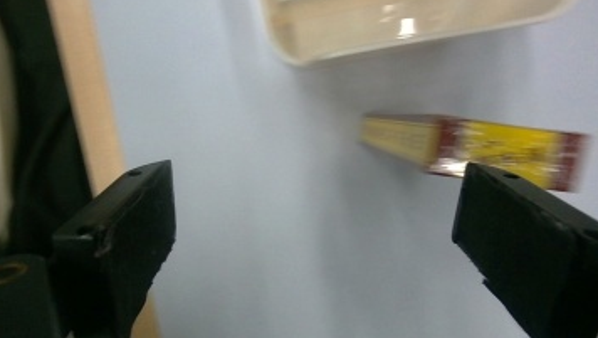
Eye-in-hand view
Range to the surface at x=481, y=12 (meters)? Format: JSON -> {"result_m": 0.231}
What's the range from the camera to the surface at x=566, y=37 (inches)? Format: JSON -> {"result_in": 10.3}
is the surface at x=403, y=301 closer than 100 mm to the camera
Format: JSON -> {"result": false}
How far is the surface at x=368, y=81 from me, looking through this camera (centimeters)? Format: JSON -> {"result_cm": 25.7}
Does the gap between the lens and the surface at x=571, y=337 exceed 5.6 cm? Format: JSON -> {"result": true}
